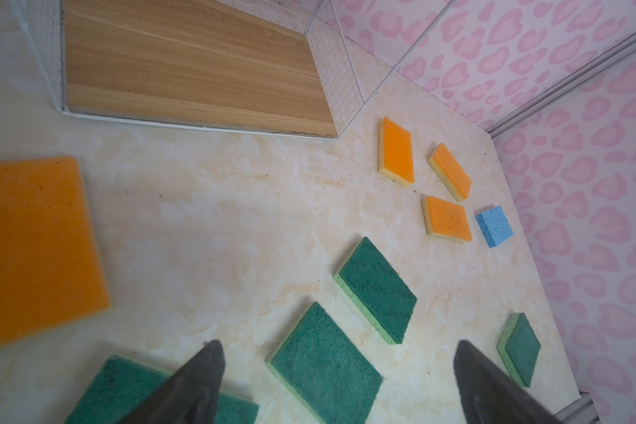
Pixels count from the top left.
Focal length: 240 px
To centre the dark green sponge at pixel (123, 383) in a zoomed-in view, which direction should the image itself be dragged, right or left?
right
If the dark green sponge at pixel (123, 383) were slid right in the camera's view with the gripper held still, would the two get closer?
yes
